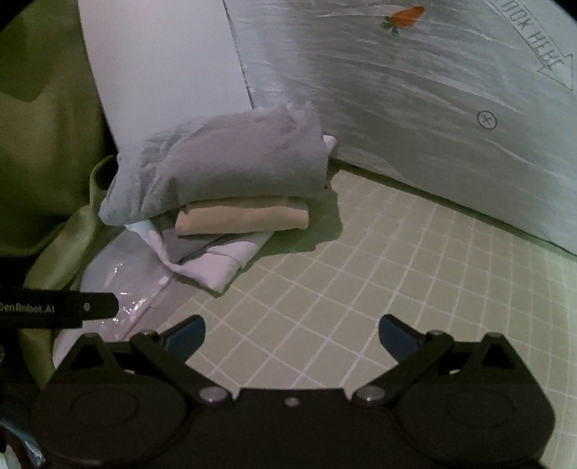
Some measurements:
Q: Under 0.27m from the camera, the silvery sheet near 397,108? Not visible? Then just say none.
A: no
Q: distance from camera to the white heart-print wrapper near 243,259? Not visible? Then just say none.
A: none
Q: Locate a grey folded garment and estimate the distance from the camera (m). Not visible? Then just say none.
A: 231,162, 0.308m
Q: From where this photo was taken, how far away is pixel 299,237?
A: 0.409m
